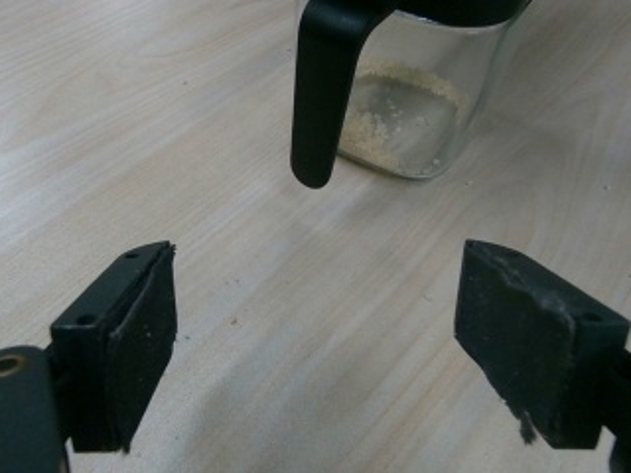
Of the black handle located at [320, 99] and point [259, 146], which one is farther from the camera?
Point [259, 146]
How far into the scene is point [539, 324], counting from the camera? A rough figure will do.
Roughly 3 in
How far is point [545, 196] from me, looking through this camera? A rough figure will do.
Roughly 7 in
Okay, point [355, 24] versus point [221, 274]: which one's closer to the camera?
Point [355, 24]
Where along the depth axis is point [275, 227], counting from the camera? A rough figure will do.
Roughly 6 in
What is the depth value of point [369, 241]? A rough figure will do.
Roughly 6 in
